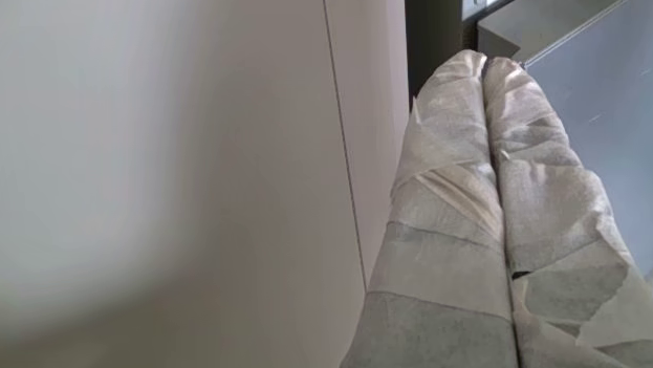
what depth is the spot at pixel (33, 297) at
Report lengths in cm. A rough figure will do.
Estimated at 43 cm.

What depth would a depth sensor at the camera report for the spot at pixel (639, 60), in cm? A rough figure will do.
I'd estimate 59 cm.

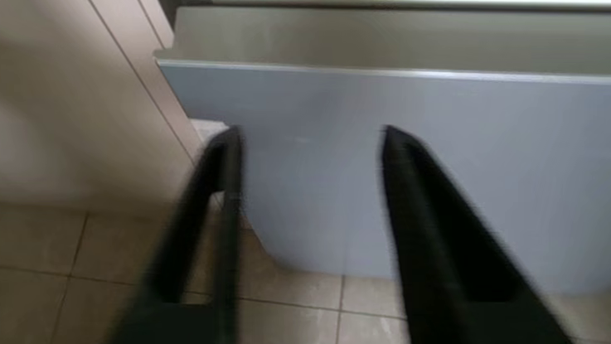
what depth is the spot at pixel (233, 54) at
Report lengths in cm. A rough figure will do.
Estimated at 44 cm.

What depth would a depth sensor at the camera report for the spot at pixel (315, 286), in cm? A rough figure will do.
I'd estimate 116 cm.

